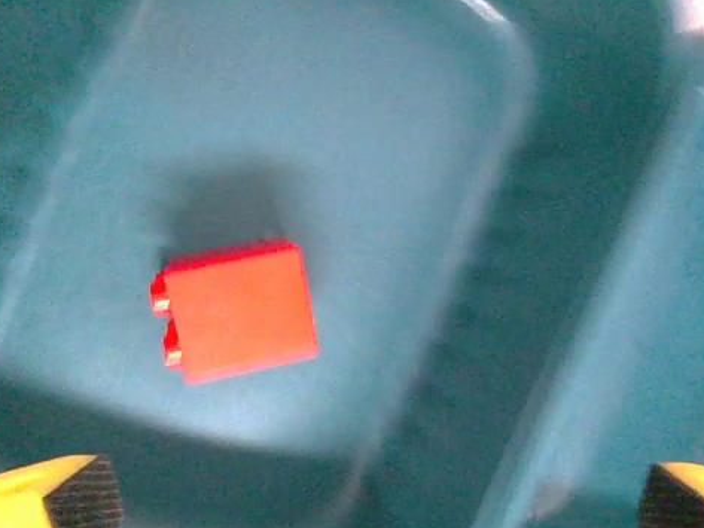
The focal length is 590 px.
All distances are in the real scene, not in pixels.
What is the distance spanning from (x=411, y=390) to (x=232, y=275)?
0.087m

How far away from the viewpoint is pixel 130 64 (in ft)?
0.587

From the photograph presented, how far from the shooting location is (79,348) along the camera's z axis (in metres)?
0.188

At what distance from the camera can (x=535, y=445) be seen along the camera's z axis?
15.8 cm

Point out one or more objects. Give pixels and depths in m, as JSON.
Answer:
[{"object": "red brick", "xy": [235, 311], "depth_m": 0.167}]

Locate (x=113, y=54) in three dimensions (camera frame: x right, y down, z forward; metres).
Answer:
(-0.071, -0.062, 0.177)

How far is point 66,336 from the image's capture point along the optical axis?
18.6cm

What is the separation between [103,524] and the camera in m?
0.092

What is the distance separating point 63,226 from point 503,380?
0.142 meters

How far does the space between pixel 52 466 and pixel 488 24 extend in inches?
7.47

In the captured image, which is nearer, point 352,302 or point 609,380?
point 352,302

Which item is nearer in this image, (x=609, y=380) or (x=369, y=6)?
(x=369, y=6)

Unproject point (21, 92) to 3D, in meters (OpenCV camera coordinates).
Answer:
(-0.081, -0.042, 0.146)

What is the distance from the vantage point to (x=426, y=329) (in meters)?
0.217

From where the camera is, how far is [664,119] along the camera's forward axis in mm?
160

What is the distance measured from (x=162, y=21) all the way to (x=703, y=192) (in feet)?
0.723

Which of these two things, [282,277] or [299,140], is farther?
[299,140]

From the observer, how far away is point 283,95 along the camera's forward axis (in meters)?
0.194
